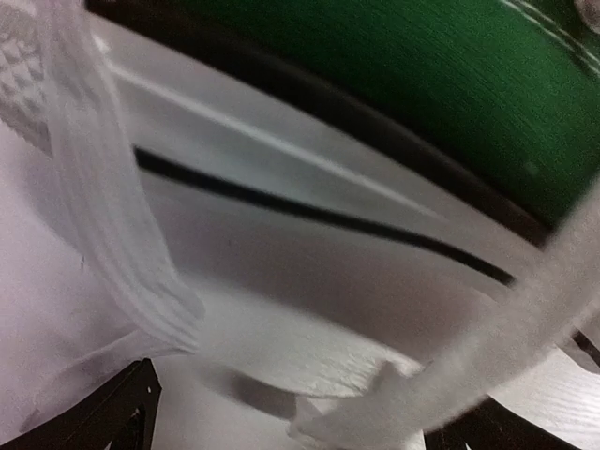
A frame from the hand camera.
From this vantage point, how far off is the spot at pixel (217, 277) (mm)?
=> 118
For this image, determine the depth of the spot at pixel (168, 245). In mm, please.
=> 121
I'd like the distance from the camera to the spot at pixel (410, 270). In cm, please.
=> 12.6
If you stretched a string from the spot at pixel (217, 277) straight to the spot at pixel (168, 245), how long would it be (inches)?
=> 1.0
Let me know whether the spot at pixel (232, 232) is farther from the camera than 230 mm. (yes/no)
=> No
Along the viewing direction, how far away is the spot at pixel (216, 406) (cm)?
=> 9.6
